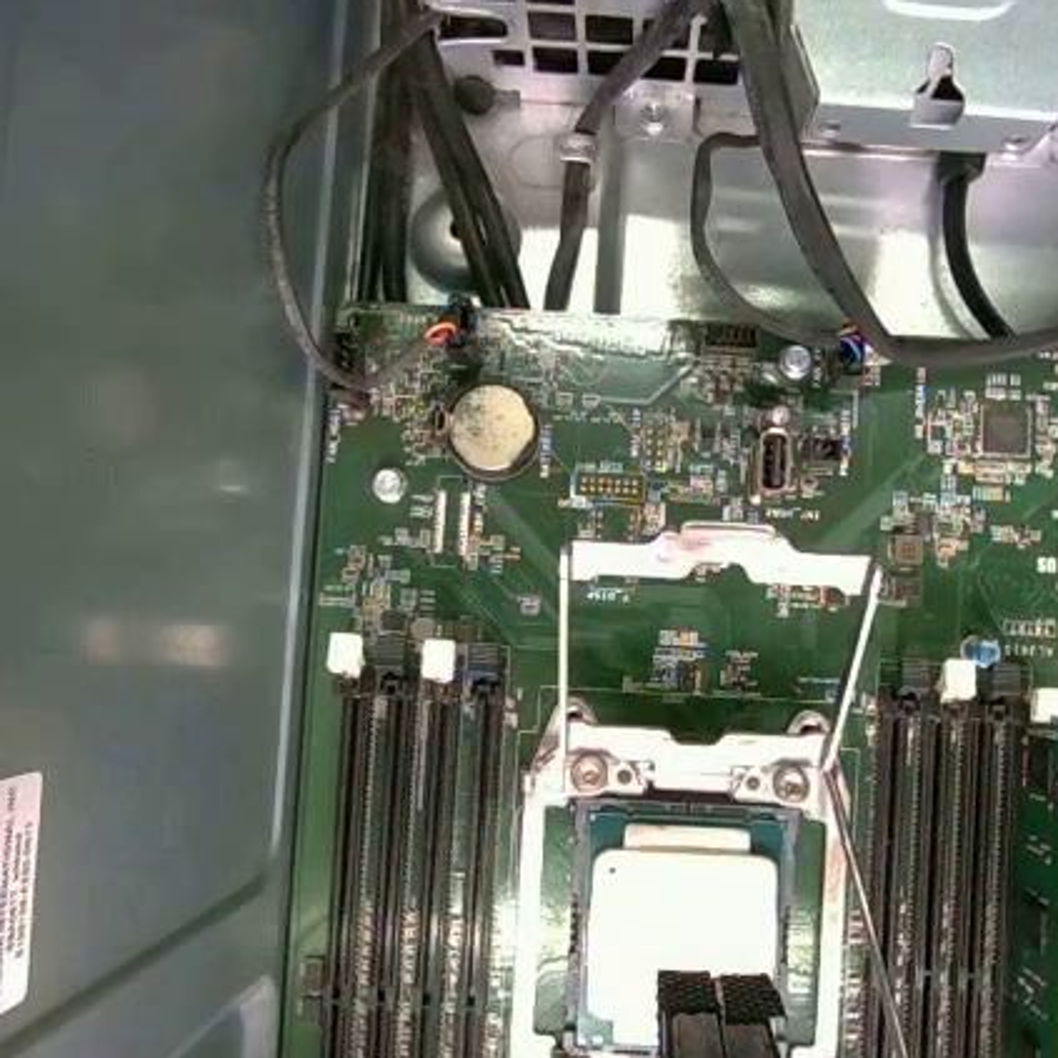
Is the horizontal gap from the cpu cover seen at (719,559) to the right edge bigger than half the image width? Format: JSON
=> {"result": "no"}
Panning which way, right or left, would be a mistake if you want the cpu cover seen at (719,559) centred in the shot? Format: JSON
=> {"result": "left"}
